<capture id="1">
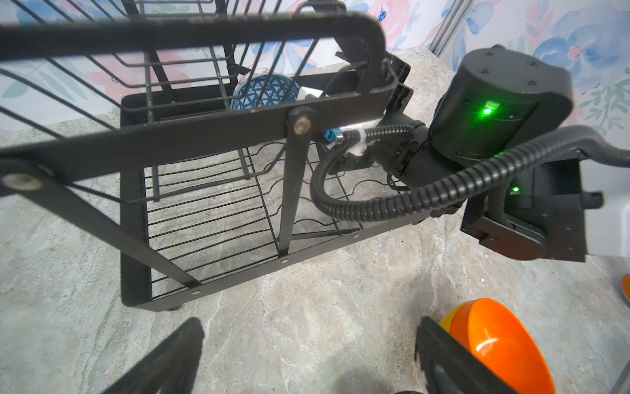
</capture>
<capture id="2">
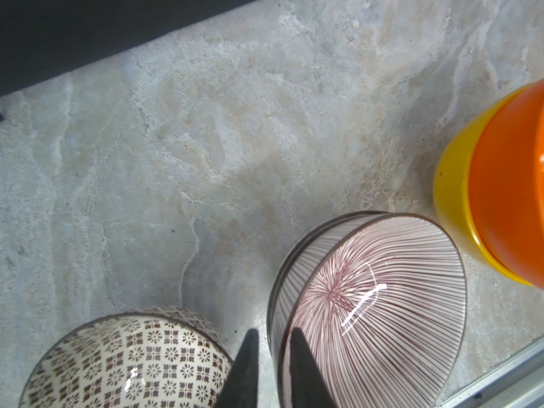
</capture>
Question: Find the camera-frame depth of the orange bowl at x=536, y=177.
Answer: 9.4 centimetres

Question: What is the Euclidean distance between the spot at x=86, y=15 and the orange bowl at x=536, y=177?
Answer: 27.6 centimetres

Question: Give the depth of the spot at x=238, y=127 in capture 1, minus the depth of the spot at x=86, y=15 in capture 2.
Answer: -7.5 centimetres

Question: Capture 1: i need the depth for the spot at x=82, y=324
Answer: 24.7 centimetres

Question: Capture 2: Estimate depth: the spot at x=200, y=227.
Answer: 17.8 centimetres

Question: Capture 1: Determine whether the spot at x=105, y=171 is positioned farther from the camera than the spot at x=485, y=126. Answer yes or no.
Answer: no

